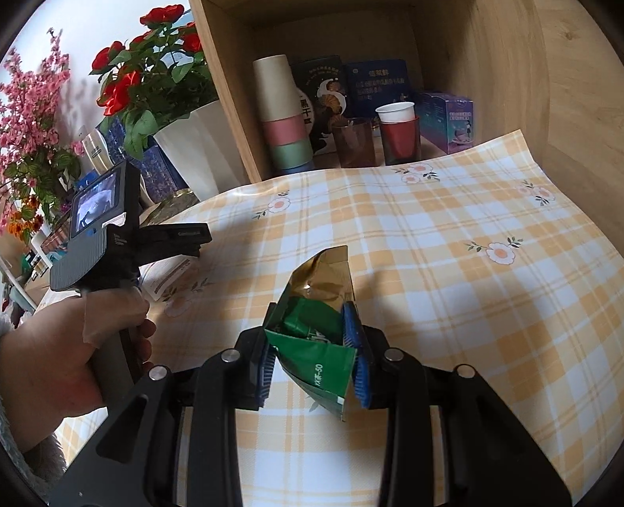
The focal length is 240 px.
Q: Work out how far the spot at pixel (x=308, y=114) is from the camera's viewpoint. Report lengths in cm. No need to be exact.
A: 45
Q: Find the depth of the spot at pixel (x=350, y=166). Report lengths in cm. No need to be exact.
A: 40
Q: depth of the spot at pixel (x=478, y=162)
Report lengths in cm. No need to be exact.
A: 29
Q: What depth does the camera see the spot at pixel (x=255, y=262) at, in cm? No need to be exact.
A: 24
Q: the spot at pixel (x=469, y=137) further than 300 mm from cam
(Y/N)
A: Y.
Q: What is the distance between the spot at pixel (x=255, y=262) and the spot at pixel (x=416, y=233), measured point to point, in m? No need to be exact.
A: 0.16
